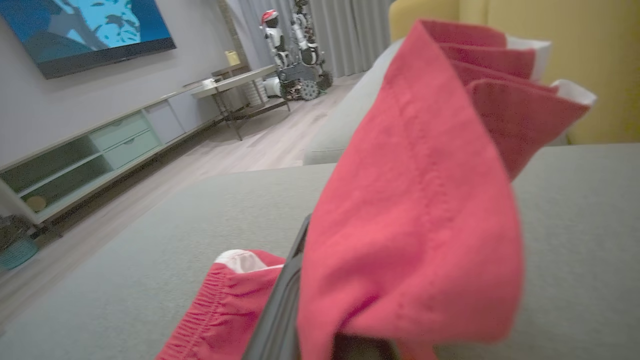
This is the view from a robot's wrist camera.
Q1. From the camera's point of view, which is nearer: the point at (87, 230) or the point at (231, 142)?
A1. The point at (87, 230)

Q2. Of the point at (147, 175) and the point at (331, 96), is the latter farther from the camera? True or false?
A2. True

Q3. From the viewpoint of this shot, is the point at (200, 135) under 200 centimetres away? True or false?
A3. False

